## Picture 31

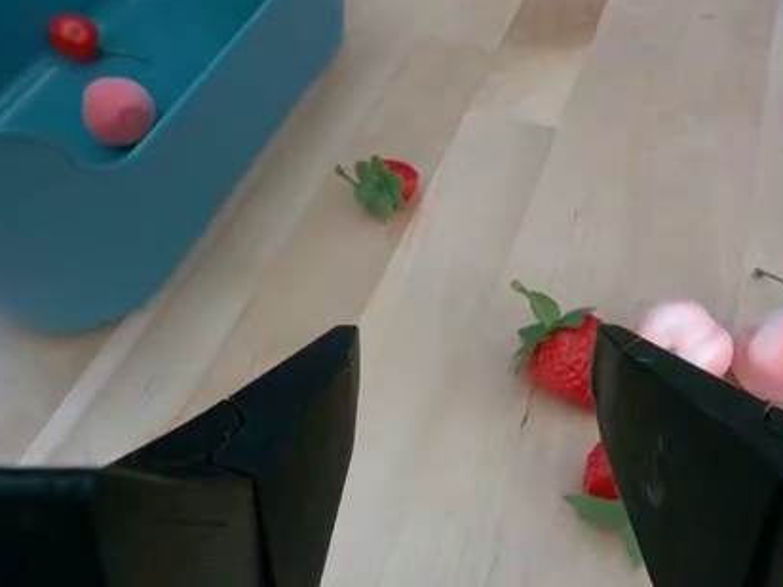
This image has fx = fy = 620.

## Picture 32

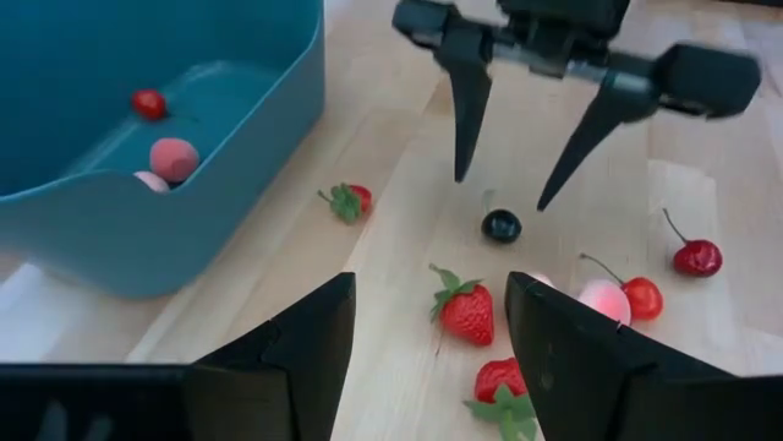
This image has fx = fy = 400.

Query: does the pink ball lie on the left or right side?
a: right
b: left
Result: a
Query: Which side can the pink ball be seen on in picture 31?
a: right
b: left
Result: b
